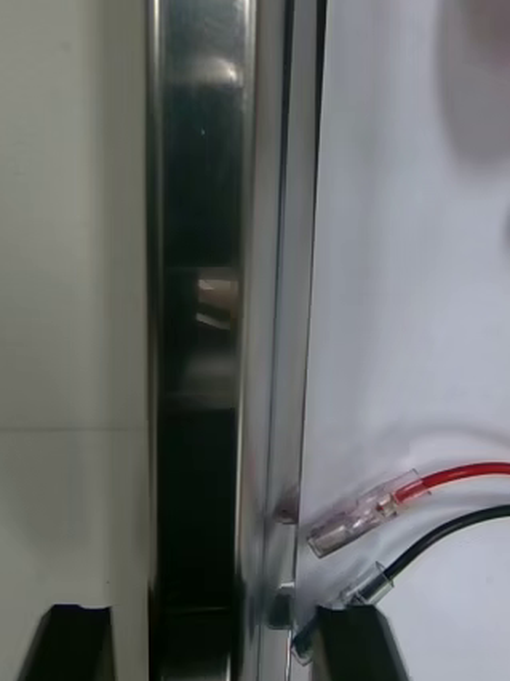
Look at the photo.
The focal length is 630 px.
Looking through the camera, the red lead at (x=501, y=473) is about 11.3 centimeters away.
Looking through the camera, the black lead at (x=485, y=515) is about 11.5 centimeters away.
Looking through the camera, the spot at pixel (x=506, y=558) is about 11.9 centimeters away.
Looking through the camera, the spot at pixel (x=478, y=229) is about 9.9 centimeters away.
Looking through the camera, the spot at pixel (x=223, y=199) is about 6.6 centimeters away.
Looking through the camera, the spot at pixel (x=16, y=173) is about 9.1 centimeters away.
